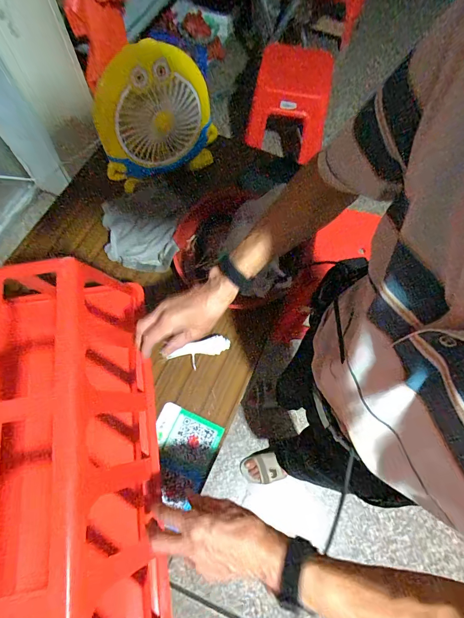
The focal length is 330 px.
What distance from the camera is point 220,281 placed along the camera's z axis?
0.474m

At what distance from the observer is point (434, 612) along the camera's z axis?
11.08 inches

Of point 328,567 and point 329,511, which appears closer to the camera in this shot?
point 328,567

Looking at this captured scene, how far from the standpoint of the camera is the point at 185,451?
58.9cm

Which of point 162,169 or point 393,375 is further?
point 162,169

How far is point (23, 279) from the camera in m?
0.573

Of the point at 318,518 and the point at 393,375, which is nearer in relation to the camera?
the point at 393,375

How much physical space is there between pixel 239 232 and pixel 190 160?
0.802 ft

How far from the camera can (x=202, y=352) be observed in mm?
642

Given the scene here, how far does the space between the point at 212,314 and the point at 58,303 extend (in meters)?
0.323

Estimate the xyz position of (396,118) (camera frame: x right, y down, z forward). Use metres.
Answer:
(0.147, -0.170, 0.294)

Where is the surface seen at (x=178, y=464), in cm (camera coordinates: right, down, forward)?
(-9.5, 27.5, 58.1)

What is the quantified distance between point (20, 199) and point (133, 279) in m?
1.285

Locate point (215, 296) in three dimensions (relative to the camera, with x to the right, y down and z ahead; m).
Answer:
(-0.023, -0.017, 0.469)

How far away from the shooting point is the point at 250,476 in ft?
3.978

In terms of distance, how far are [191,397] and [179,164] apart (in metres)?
0.548

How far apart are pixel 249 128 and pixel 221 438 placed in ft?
3.519

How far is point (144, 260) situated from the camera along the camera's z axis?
0.713 m

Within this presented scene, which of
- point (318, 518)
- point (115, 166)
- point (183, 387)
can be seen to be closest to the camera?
point (183, 387)

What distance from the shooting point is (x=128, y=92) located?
23.32 inches

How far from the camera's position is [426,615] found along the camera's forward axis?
282 millimetres

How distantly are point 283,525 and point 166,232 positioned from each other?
3.589ft

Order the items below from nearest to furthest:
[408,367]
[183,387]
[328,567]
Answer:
[408,367], [328,567], [183,387]
